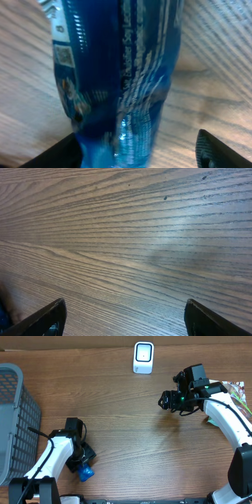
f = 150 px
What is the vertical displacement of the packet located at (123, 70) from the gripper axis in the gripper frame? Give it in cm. 5.3 centimetres up.
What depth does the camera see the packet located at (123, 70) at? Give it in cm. 5.5 centimetres.
